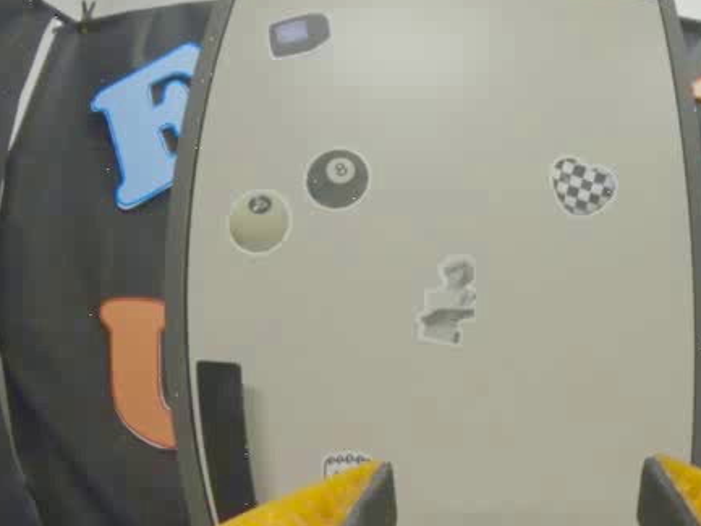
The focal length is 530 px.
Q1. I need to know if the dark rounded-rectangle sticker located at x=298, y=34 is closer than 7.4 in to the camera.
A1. no

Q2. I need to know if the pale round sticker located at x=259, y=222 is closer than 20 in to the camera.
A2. yes

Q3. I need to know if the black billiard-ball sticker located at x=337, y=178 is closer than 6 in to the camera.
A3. no

